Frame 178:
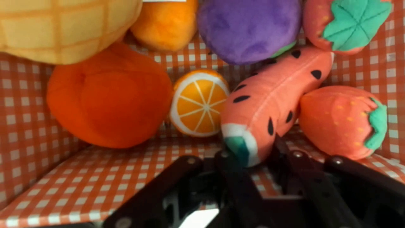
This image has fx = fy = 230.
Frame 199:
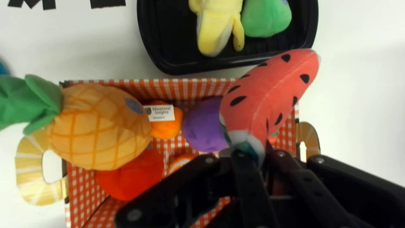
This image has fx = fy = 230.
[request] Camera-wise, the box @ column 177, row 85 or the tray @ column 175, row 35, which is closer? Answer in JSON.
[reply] {"answer": "box"}
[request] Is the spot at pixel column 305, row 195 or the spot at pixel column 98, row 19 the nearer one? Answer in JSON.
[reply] {"answer": "spot at pixel column 305, row 195"}
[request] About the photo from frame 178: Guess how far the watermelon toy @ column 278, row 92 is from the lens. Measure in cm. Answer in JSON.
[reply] {"answer_cm": 15.6}
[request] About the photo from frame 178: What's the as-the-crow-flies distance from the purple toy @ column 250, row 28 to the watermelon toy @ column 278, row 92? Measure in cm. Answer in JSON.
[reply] {"answer_cm": 4.7}
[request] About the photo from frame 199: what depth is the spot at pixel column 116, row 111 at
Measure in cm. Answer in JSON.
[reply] {"answer_cm": 21.6}
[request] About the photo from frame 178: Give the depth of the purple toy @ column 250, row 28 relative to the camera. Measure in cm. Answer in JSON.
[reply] {"answer_cm": 15.6}
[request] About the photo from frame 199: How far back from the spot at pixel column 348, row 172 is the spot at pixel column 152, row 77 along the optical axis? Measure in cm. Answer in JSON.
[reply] {"answer_cm": 24.4}
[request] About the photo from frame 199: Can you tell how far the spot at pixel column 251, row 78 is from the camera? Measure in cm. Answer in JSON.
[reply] {"answer_cm": 16.0}
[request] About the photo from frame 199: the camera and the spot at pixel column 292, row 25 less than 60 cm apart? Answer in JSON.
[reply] {"answer": true}
